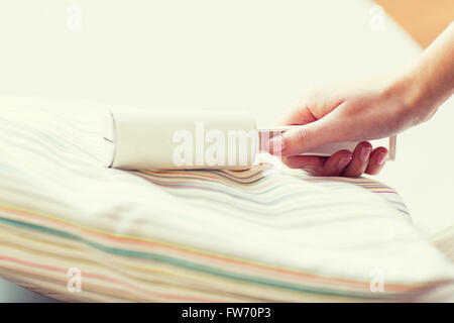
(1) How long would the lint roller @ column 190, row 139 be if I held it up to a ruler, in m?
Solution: roughly 0.215m
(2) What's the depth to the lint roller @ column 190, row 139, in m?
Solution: roughly 0.508m
